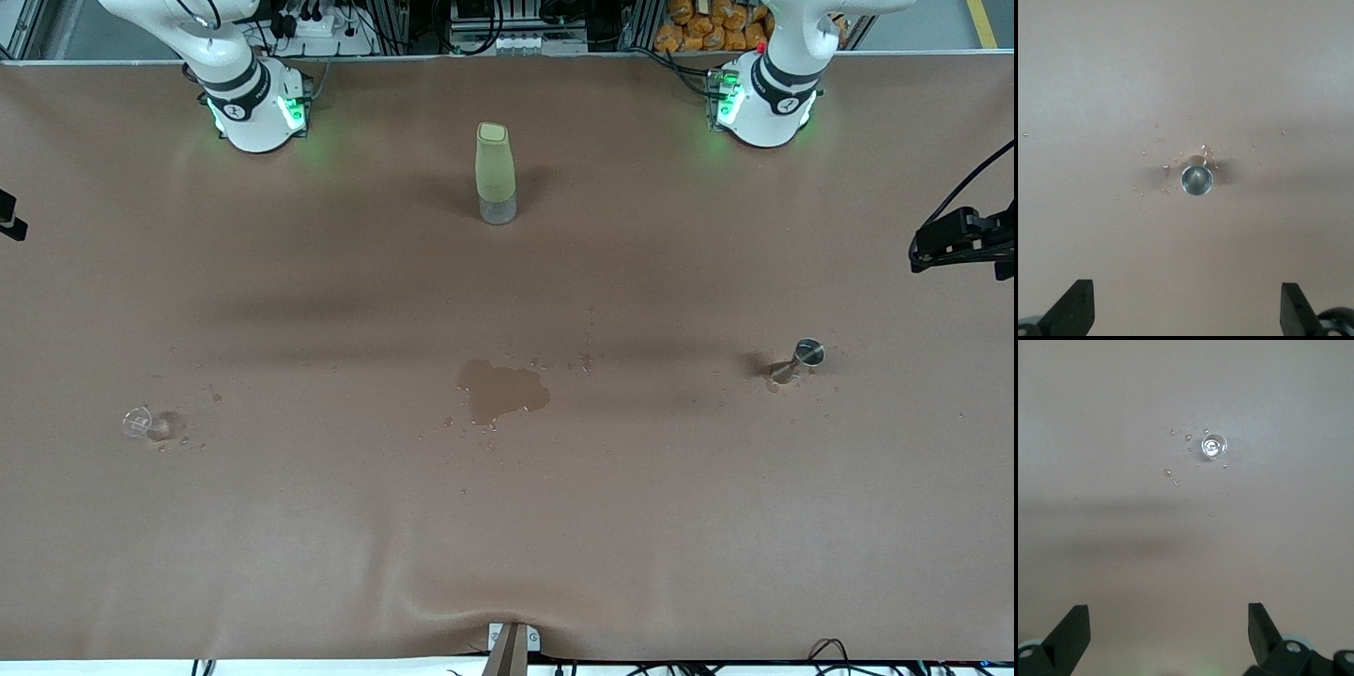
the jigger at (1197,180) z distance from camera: 0.481 meters.
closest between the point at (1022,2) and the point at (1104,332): The point at (1022,2).
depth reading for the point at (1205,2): 0.540 meters.
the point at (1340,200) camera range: 0.597 meters.
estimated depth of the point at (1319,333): 0.103 meters.
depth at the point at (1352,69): 0.551 meters.
